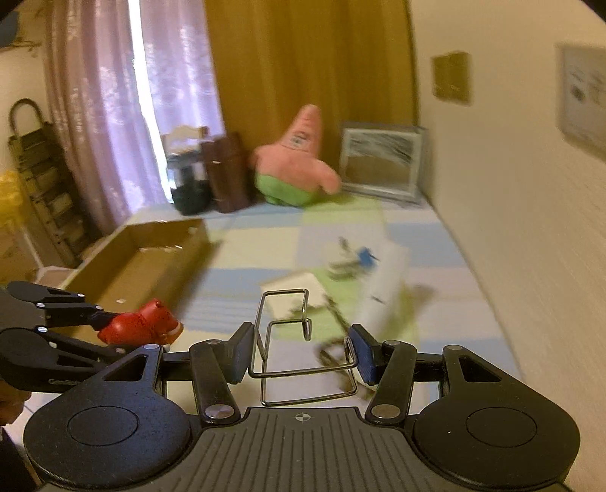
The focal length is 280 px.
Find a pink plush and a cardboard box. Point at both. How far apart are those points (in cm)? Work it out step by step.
Pink plush: at (291, 159), depth ≈ 58.5 cm
Cardboard box: at (144, 262), depth ≈ 53.0 cm
Gap across the image ≈ 37.9 cm
Depth gap = 58.5 - 53.0 = 5.5 cm
Straight-line distance = √(gap across the image² + depth gap²) = √(37.9² + 5.5²) = 38.3 cm
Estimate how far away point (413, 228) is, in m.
0.510
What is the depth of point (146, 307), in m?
0.211
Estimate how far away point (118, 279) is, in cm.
48.7
